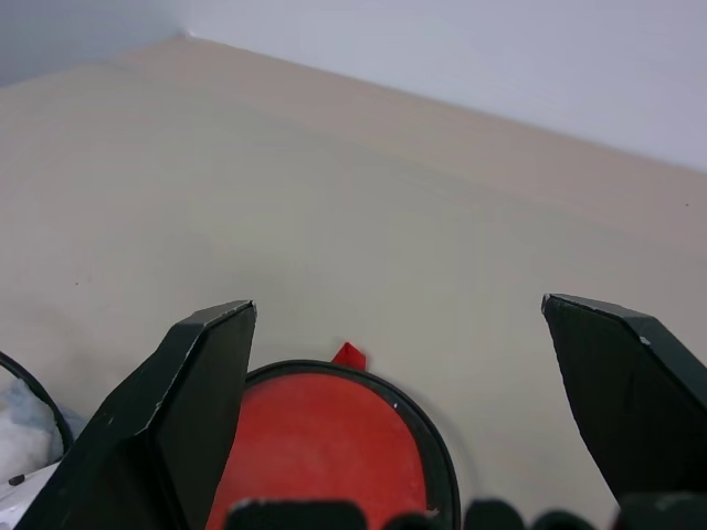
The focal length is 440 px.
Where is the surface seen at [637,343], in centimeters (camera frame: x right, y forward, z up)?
(4.7, 7.0, -1.3)

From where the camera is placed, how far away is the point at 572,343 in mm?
88

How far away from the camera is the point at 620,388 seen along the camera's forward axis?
0.074 meters

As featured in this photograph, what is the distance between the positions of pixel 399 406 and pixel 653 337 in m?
0.200

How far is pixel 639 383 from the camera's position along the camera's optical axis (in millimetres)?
69

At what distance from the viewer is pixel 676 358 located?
0.066m

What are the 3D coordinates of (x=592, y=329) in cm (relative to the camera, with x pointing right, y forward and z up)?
(4.7, 8.2, -1.2)

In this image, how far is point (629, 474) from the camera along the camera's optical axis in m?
0.072

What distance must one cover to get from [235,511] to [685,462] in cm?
6.2

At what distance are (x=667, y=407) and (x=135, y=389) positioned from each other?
0.079 m

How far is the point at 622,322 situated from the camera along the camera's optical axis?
74 millimetres

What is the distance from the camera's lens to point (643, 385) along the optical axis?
0.224 feet

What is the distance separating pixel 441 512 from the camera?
0.214 metres

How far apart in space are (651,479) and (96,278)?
389 mm

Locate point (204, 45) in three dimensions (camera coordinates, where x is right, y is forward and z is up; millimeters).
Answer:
(-263, 797, 409)

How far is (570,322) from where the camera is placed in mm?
89
